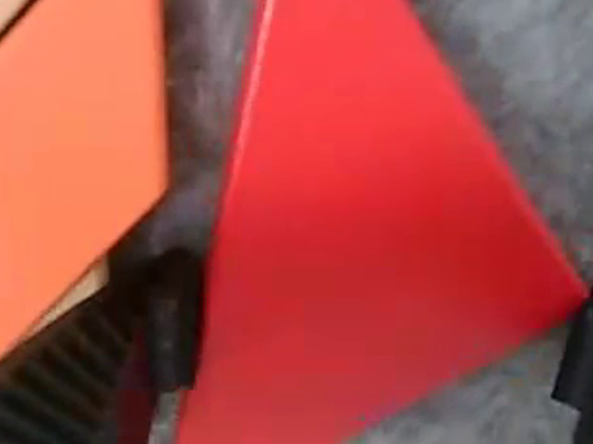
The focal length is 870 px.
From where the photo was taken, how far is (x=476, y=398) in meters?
0.13

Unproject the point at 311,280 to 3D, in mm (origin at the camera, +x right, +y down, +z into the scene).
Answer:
(2, 7, 110)

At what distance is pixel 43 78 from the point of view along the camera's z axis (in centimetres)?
9.5

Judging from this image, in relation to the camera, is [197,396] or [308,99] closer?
[308,99]

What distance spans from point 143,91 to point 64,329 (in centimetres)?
2.9

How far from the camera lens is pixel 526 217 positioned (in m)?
0.11

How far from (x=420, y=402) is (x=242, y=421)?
0.090 ft

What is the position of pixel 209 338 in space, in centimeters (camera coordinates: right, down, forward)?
(-1.1, 1.5, 11.3)

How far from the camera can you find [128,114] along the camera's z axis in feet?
0.32

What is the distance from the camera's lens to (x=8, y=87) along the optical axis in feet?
0.31

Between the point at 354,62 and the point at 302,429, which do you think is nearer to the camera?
the point at 354,62

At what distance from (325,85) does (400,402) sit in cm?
4.6

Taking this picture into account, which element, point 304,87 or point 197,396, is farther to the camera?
point 197,396

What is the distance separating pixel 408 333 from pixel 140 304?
0.03 meters

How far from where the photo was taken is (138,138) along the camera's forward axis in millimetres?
99

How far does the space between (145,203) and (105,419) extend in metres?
0.03

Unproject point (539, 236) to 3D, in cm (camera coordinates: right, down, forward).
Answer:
(2.9, 0.2, 10.9)

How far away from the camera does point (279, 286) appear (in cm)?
11.0

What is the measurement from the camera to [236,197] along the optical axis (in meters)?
0.10

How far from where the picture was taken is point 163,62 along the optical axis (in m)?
0.10

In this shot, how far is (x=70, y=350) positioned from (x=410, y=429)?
5.6 cm
